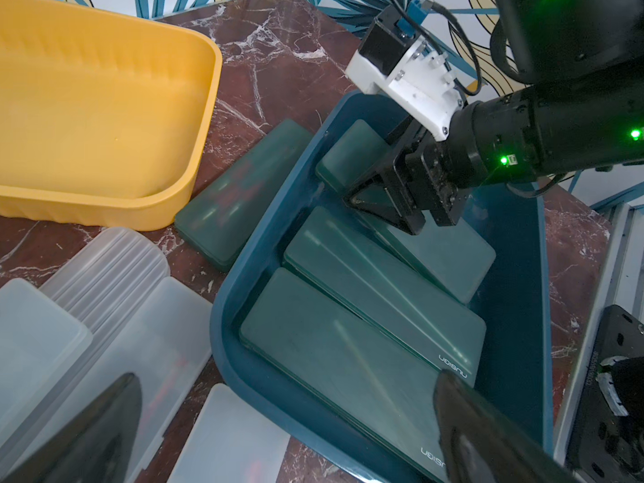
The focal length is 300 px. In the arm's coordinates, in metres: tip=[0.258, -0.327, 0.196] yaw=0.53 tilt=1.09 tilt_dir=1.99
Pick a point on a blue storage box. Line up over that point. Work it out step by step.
Blue storage box: pixel (510, 299)
Spot straight below the gripper: (240, 414)
Error right in the image ≈ 0.258 m
Error up in the image ≈ 0.092 m
Image right, in the arm's axes = (cos(yaw), sin(yaw)) = (cos(0.53), sin(0.53)) = (0.863, 0.506)
Image up, in the arm's axes = (-sin(yaw), cos(yaw)) = (-0.506, 0.863)
Move = error right × image right + error up × image up = 0.258 × (0.863, 0.506) + 0.092 × (-0.506, 0.863) = (0.176, 0.210) m
Target = tip + move = (0.258, -0.327) + (0.176, 0.210) = (0.434, -0.117) m
Length of the move = √(0.176² + 0.210²) = 0.274 m
Already lined up (within 0.02 m)? 0.274 ≥ 0.02, so no
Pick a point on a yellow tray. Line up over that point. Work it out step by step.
Yellow tray: pixel (33, 106)
Spot straight below the gripper: (240, 414)
Error right in the image ≈ -0.265 m
Error up in the image ≈ 0.283 m
Image right, in the arm's axes = (cos(yaw), sin(yaw)) = (cos(0.53), sin(0.53)) = (0.863, 0.506)
Image up, in the arm's axes = (-sin(yaw), cos(yaw)) = (-0.506, 0.863)
Move = error right × image right + error up × image up = -0.265 × (0.863, 0.506) + 0.283 × (-0.506, 0.863) = (-0.372, 0.110) m
Target = tip + move = (0.258, -0.327) + (-0.372, 0.110) = (-0.114, -0.217) m
Length of the move = √((-0.372)² + 0.110²) = 0.388 m
Already lined up (within 0.02 m)? 0.388 ≥ 0.02, so no
